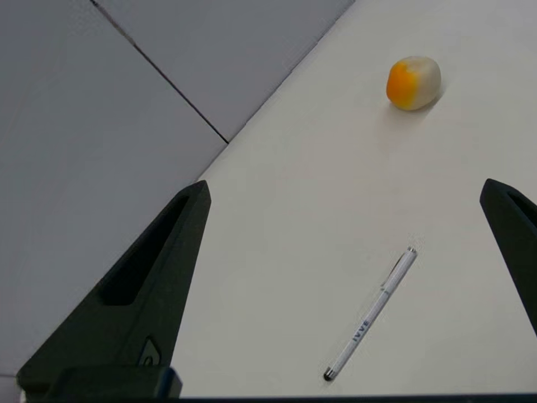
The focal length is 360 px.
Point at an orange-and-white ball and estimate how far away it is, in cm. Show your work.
Position in the image: (415, 77)
Edge pixels: (387, 83), (440, 83)
Span in the image = 440 - 387 = 53 px
True span: about 5.9 cm
Distance from the camera = focal length * true span / span in the image = 360 * 5.9 / 53 = 40.1 cm
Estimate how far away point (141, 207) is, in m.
0.483
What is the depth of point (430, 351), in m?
0.298
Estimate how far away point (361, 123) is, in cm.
45.1
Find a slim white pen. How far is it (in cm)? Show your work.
Position in the image: (408, 256)
Edge pixels: (327, 380), (413, 249)
Span in the image = sqrt((413 - 327)^2 + (380 - 249)^2) = 157 px
True span: about 14.1 cm
Distance from the camera = focal length * true span / span in the image = 360 * 14.1 / 157 = 32.3 cm
